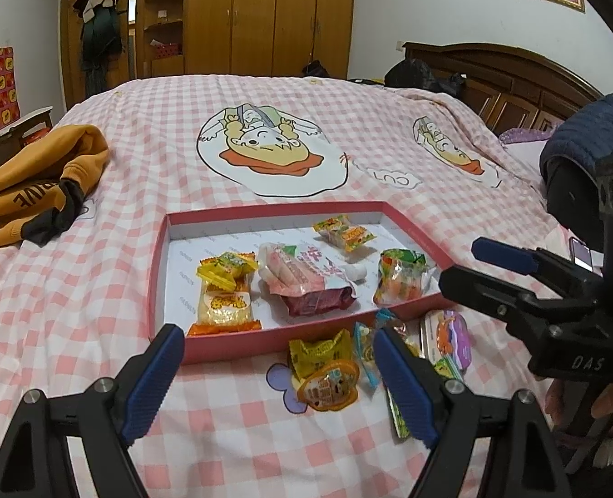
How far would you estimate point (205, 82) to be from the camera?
60.8cm

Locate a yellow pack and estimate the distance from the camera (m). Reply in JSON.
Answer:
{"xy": [318, 352], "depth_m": 0.180}

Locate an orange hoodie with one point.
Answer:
[11,197]

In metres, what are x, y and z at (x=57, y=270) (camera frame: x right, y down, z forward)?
(-0.253, 0.021, 0.199)

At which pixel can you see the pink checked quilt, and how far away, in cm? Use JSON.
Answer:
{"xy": [61, 306], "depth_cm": 16.8}

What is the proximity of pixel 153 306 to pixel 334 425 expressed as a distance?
0.503ft

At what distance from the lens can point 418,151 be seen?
25.74 inches

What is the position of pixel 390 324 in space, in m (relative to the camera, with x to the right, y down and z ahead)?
(0.062, 0.054, 0.191)

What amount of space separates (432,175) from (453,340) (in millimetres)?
434

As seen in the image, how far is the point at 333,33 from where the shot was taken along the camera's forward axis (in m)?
2.19

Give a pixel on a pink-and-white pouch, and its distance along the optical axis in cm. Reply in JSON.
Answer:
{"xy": [302, 274], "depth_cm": 20.4}

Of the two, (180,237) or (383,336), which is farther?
(180,237)

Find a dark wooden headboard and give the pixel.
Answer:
(502, 79)

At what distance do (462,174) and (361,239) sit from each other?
1.574ft

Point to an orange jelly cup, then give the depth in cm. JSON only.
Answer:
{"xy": [327, 386], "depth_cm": 16.8}

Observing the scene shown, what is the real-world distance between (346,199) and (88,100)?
0.93 meters

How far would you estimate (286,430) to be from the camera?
0.15 meters

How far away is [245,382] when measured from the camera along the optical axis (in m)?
0.17

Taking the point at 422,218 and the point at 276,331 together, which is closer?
the point at 276,331

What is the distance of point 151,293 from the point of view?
182 millimetres

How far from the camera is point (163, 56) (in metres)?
1.99

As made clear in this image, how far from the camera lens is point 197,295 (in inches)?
8.76

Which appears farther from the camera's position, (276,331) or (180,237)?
(180,237)
